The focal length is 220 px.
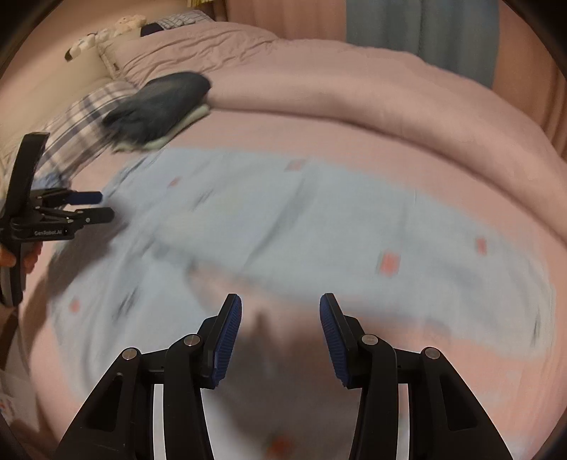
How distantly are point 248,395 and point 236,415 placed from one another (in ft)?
0.06

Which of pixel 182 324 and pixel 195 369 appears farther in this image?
pixel 182 324

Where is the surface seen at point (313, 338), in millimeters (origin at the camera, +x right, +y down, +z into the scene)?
(23, 69, 142)

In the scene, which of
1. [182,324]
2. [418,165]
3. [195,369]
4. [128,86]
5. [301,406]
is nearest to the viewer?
[195,369]

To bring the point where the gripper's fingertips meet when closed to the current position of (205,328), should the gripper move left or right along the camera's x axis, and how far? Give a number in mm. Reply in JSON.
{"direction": "left", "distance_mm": 35}

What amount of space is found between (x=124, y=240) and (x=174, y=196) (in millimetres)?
88

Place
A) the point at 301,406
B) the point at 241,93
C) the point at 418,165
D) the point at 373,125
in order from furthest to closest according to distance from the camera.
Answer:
the point at 241,93, the point at 373,125, the point at 418,165, the point at 301,406

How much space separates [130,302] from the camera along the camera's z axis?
0.532 ft

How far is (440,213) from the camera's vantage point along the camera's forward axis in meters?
0.20

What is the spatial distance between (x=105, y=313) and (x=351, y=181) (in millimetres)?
308

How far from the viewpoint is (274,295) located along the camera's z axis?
0.549ft

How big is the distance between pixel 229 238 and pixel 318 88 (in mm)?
306

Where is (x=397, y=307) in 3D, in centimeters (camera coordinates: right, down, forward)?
(9.2, 5.3, 14.9)

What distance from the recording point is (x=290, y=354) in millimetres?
136

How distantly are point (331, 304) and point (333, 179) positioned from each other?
0.18 metres

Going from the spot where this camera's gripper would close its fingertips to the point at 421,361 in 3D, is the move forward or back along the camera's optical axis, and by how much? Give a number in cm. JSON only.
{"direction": "back", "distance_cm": 6.8}

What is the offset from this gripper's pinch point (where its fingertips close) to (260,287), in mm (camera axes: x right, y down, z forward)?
(-18, 1, 44)

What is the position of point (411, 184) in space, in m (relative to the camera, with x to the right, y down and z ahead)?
(0.161, -0.071, 0.229)

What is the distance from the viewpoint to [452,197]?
211 mm

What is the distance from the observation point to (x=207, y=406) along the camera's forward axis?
0.11 m

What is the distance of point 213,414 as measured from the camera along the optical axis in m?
0.11

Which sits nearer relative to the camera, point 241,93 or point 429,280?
point 429,280

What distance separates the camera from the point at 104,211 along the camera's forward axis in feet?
0.65

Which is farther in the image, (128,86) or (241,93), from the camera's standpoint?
(128,86)

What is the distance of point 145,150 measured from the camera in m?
0.36

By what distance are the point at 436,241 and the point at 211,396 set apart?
238 mm

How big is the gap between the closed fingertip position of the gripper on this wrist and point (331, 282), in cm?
5.7
